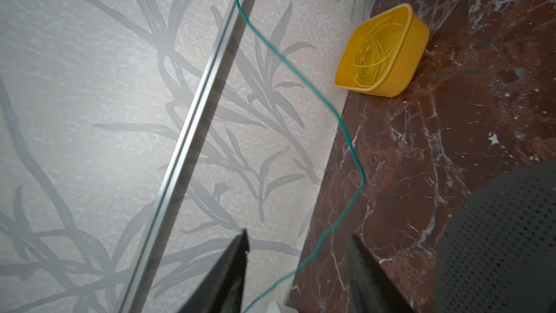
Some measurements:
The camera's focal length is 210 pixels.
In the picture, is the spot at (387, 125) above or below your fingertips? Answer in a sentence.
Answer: In the picture, the spot at (387, 125) is above the fingertips.
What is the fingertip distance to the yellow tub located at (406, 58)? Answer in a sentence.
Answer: Measured from the fingertips, the yellow tub is 15.0 in away.
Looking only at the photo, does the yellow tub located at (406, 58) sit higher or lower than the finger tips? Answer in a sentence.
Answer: The yellow tub located at (406, 58) is higher in the photo.
